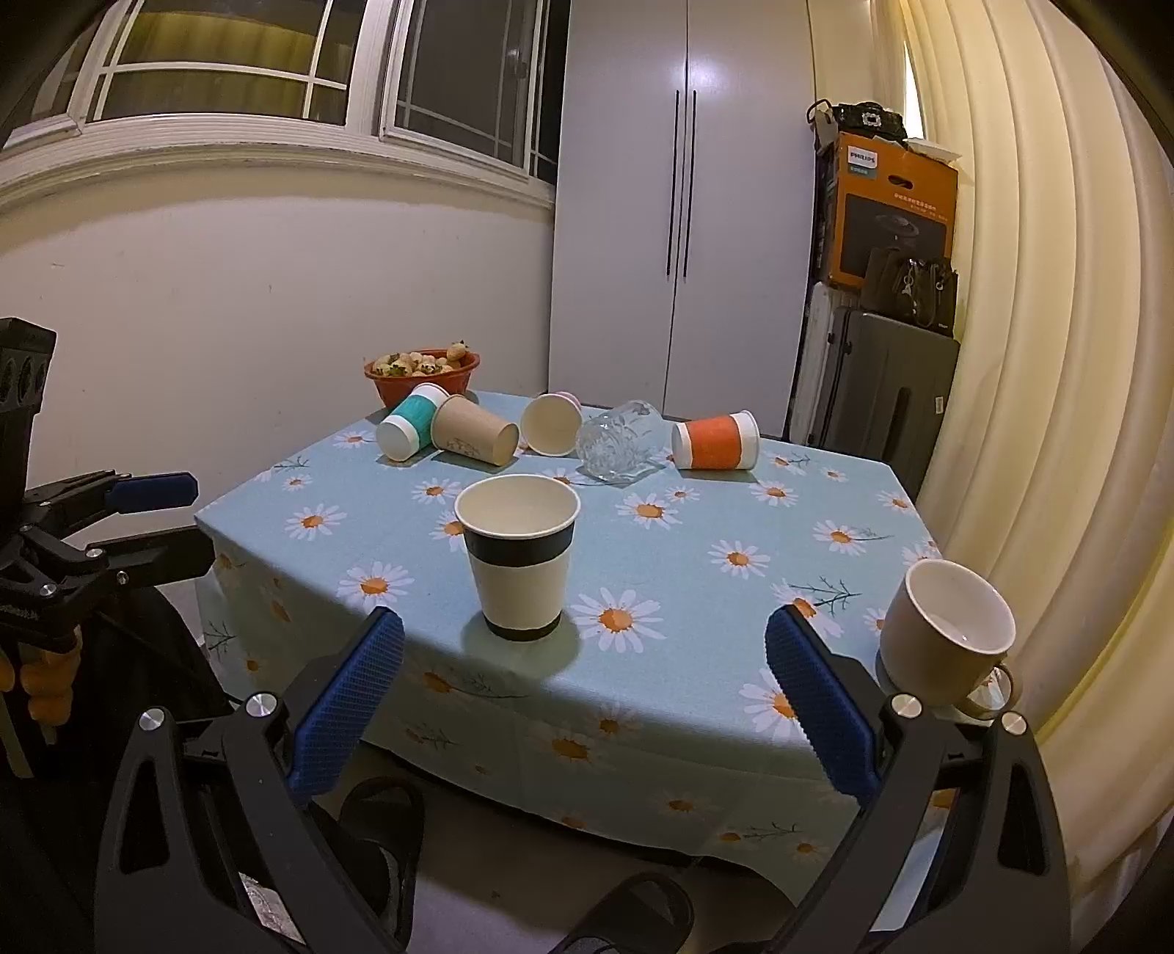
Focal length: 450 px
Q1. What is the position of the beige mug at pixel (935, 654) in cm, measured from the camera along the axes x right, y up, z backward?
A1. (21.5, -10.0, -19.5)

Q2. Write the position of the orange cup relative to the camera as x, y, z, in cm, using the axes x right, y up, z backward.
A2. (16.2, 5.2, -49.3)

